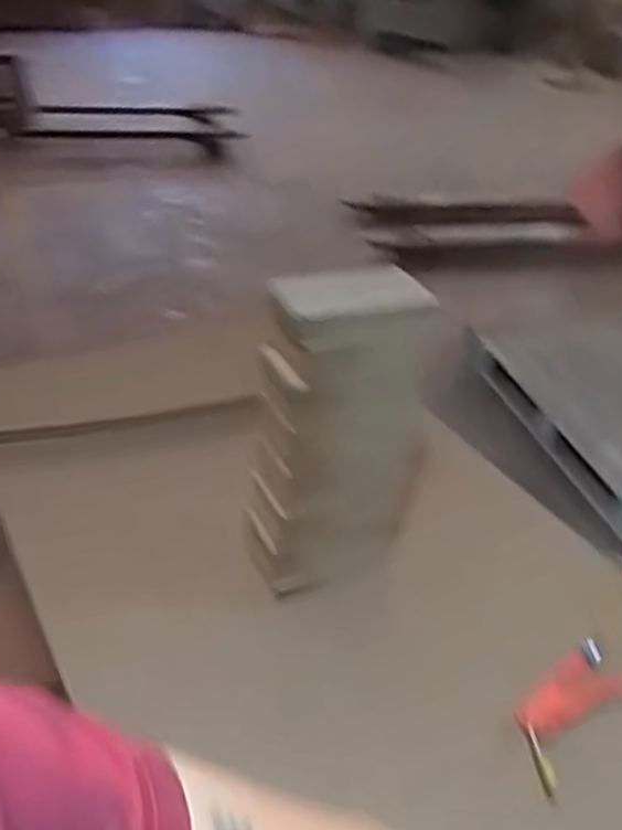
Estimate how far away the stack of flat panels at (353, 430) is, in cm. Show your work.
Edge pixels: (355, 268), (319, 584)
Actual span ≈ 37.4 cm
Span in the image = √((355 − 319)² + (584 − 268)²) = 318 px
Focal length ≈ 830 px
Depth = focal length × actual span ÷ span in the image = 830 × 37.4 ÷ 318 = 97.6 cm
